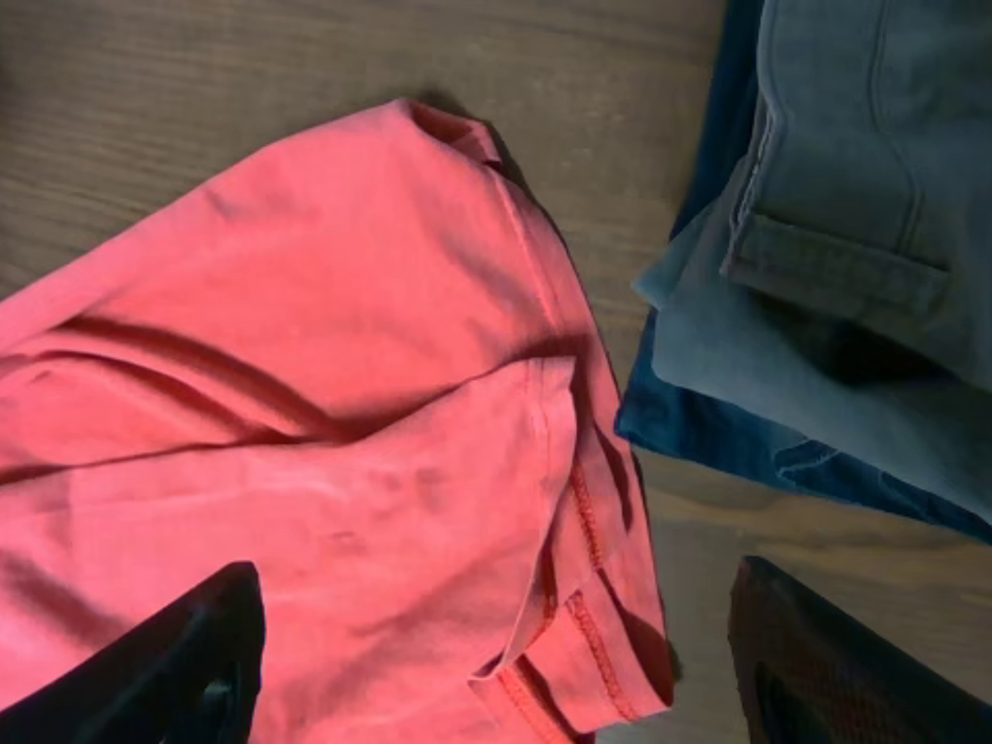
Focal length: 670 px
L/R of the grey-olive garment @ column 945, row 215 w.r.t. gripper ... right
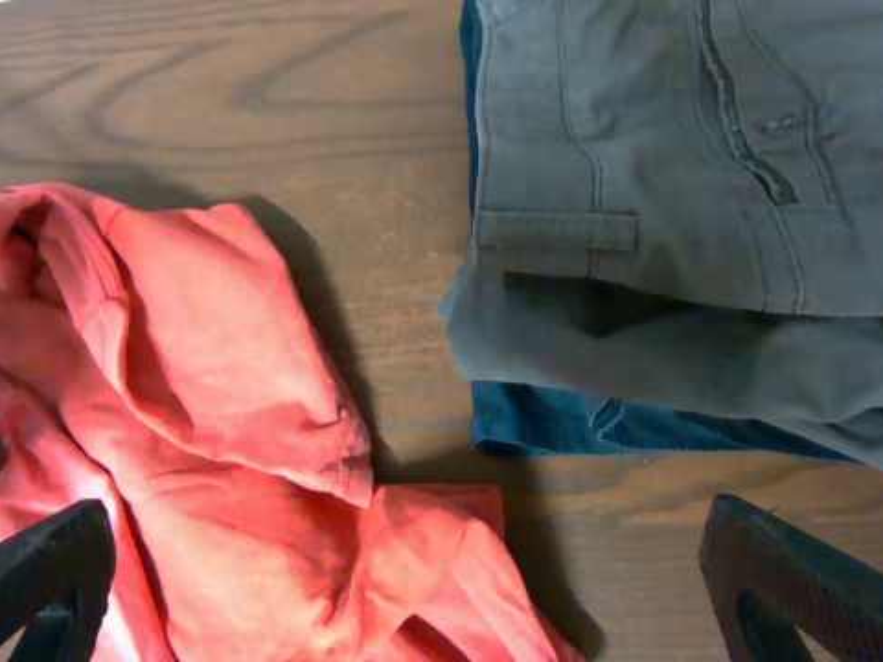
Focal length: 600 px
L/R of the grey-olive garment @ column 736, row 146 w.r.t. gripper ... right
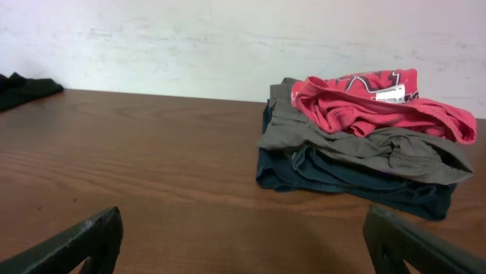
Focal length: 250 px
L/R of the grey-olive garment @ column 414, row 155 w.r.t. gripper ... right
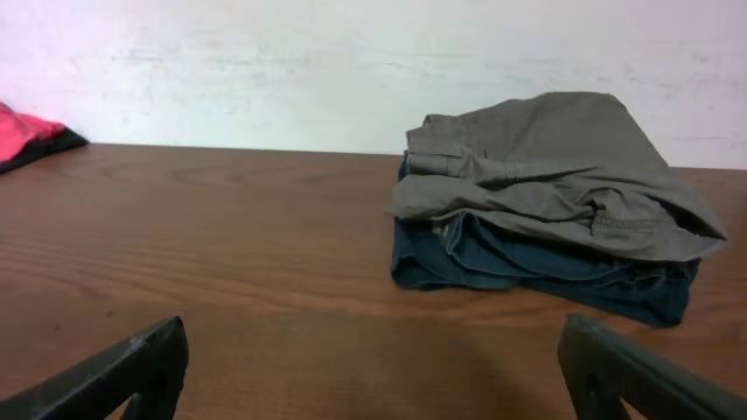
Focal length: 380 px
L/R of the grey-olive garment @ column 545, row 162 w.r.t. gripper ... right
